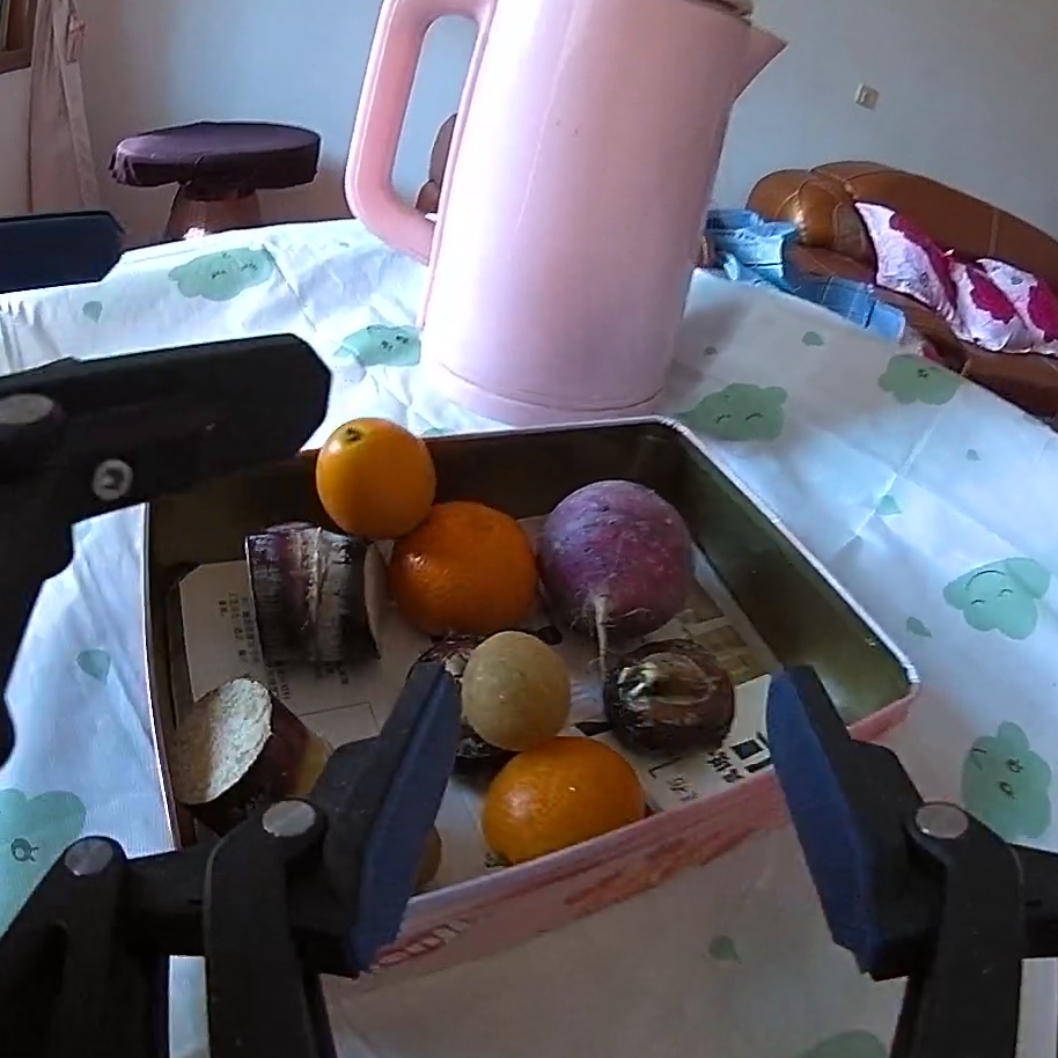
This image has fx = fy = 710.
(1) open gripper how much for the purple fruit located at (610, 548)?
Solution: Around 48 mm
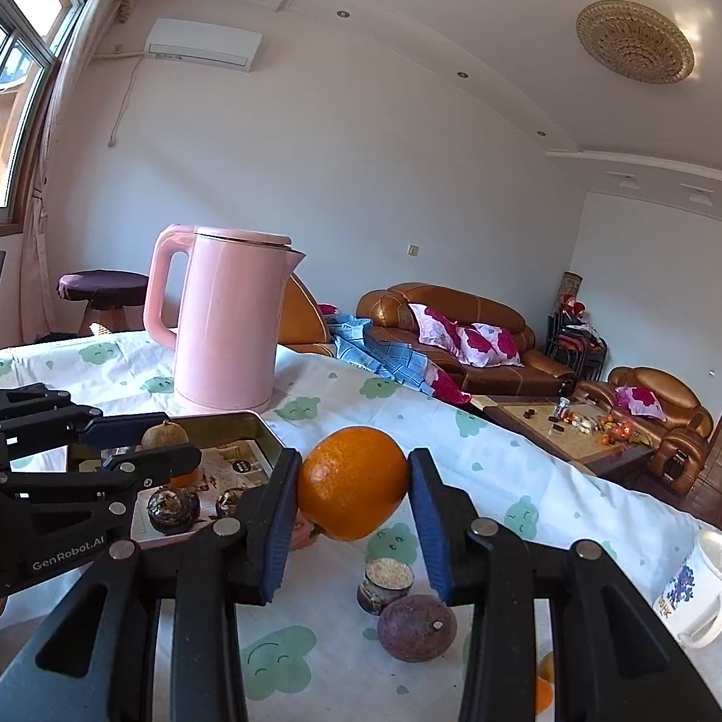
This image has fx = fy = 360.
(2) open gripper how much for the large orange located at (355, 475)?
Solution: Around 33 mm
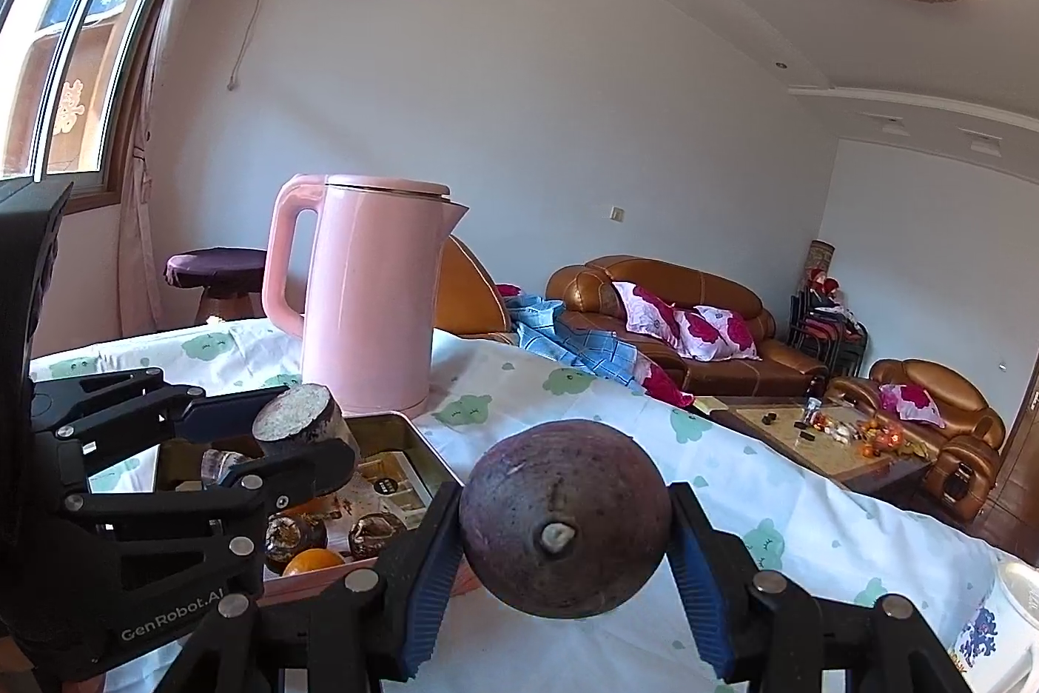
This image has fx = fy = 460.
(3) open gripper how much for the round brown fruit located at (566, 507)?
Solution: Around 47 mm
